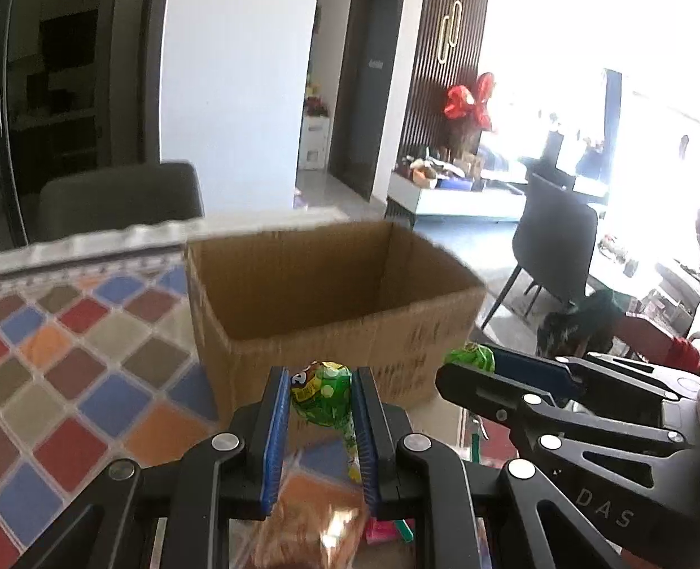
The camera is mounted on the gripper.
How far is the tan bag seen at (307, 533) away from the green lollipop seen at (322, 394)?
6.1 inches.
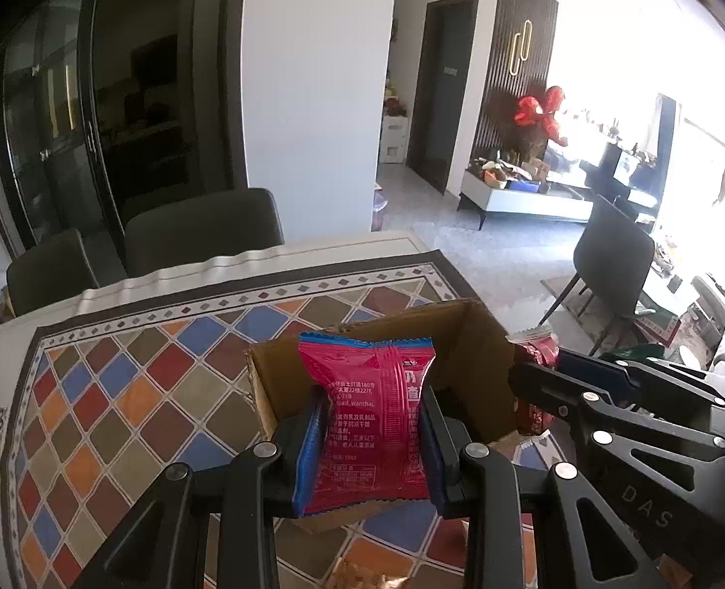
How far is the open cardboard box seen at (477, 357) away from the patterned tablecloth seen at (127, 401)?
19.0 inches.
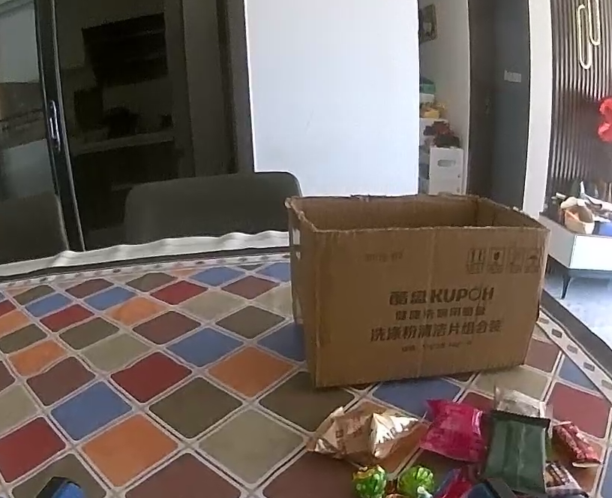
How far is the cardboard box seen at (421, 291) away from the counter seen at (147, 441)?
10.6 inches.
